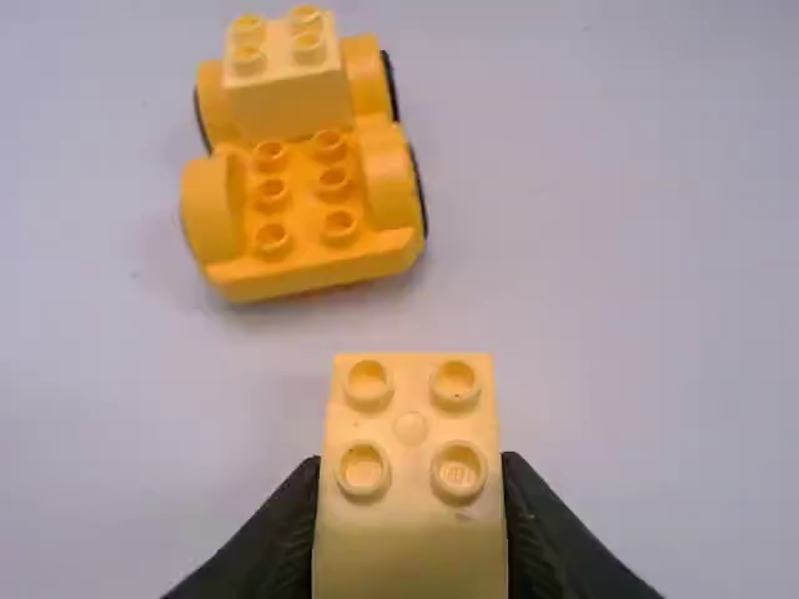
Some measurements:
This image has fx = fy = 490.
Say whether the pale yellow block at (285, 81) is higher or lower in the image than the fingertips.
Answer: Higher.
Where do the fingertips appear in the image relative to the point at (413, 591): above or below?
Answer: Above.
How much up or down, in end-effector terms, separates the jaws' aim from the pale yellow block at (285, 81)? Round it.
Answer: 7 cm up.
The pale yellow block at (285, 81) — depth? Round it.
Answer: About 13 cm.
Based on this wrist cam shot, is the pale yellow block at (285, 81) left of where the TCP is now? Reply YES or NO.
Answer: YES.
